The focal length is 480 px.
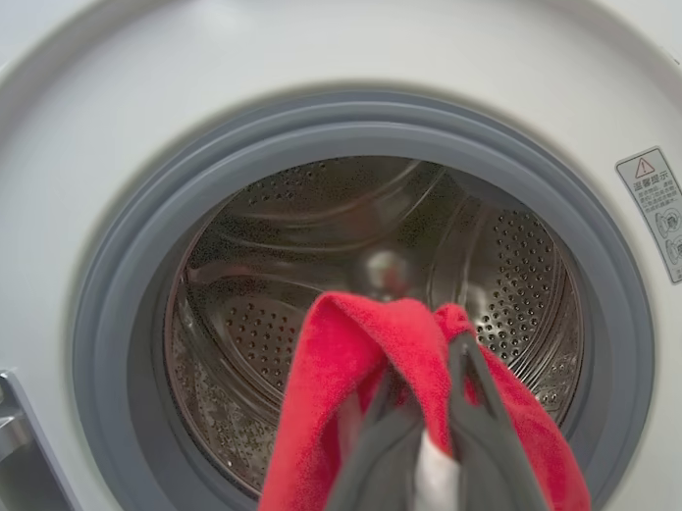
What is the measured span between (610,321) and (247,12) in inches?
9.78

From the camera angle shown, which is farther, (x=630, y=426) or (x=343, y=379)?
(x=630, y=426)

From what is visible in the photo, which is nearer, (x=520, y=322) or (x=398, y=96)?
(x=398, y=96)

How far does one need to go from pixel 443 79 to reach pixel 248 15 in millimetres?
95

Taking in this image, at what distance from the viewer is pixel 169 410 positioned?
0.346 m

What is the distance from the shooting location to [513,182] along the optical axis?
0.245 m

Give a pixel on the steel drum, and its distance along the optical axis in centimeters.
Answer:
(295, 251), 64.3 centimeters

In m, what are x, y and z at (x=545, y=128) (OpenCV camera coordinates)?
(0.106, -0.067, 0.240)

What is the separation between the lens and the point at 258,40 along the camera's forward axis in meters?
0.248

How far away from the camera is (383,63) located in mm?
243

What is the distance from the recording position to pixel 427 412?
0.078 metres

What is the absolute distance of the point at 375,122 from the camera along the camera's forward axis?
9.77 inches

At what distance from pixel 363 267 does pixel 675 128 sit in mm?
440

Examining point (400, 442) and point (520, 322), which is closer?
point (400, 442)

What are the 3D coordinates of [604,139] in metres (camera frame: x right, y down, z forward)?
(0.139, -0.063, 0.237)

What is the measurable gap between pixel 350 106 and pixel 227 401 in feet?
1.602

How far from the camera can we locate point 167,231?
269 mm

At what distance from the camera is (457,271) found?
612mm
